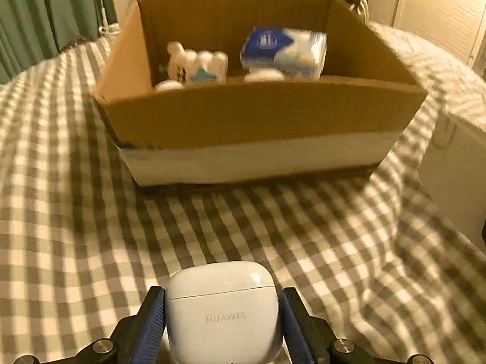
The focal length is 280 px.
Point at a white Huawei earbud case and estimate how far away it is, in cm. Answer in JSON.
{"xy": [223, 316], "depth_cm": 9.8}
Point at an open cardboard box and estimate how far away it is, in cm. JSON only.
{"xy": [259, 118], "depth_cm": 13.9}
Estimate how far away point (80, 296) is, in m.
0.14
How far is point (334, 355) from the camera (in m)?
0.07
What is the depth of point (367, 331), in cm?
15.6
